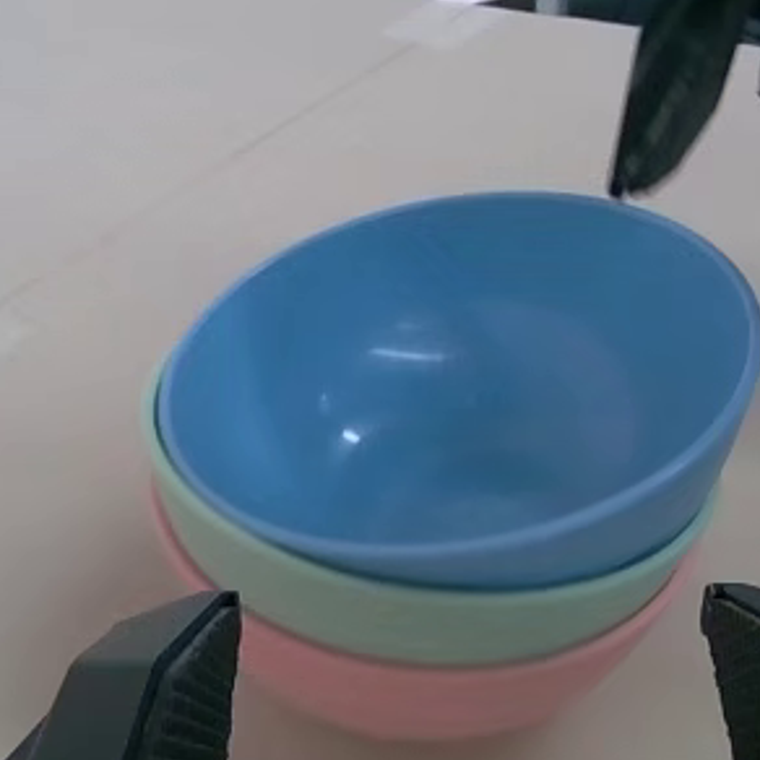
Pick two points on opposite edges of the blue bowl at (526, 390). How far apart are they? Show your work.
Actual size ≈ 12.7 cm
Edge pixels: (160, 390), (750, 390)
Size in pixels = 750 - 160 = 590 px
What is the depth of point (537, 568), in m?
0.191
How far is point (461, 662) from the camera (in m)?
0.202
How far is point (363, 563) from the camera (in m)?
0.189
